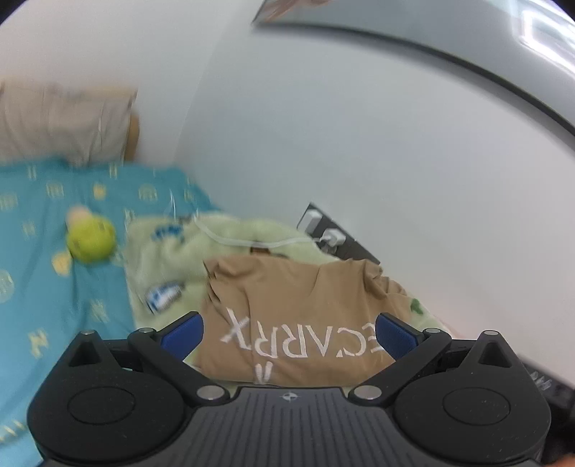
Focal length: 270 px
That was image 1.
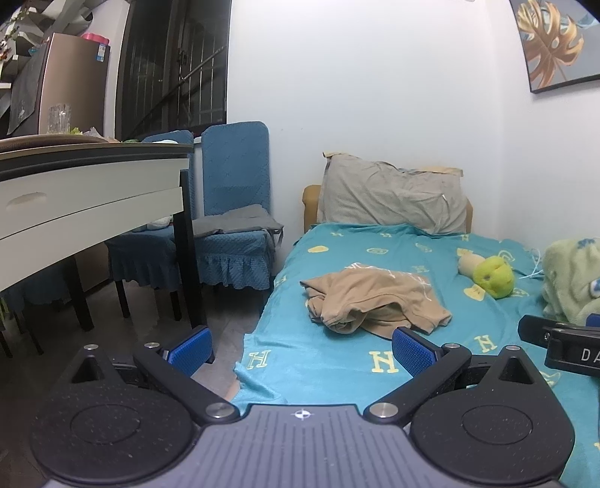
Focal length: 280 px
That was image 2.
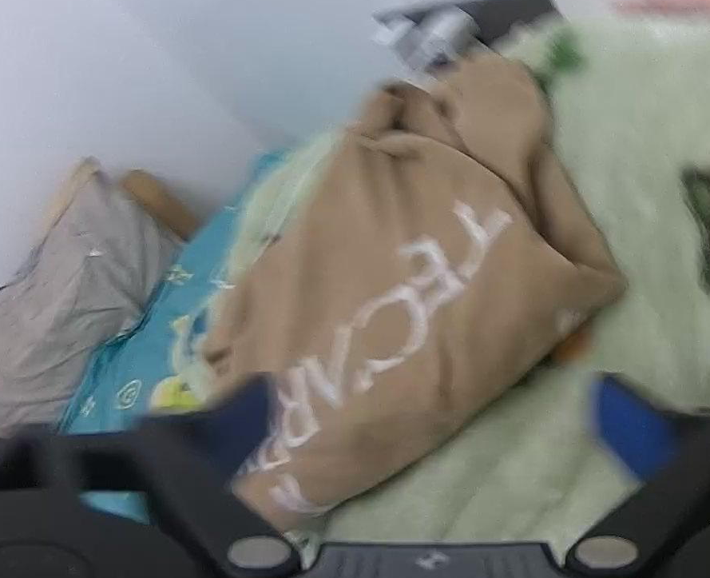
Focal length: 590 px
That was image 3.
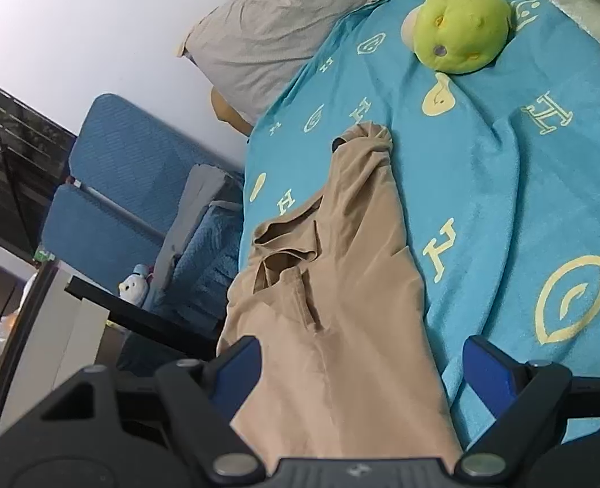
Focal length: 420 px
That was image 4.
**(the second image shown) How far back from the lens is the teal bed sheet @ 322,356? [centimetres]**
about 43.8 cm

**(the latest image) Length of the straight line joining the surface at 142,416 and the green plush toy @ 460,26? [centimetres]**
about 49.4 cm

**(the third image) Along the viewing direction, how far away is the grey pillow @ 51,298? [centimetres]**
about 119.5 cm

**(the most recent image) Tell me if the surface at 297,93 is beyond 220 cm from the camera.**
no

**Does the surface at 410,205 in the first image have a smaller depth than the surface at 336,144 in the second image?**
yes

